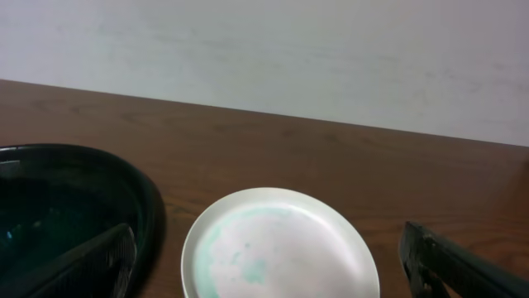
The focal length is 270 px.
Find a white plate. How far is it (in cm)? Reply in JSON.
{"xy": [274, 247], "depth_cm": 28.5}
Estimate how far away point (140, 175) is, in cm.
35.4
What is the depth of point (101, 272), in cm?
7.6
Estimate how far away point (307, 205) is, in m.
0.321
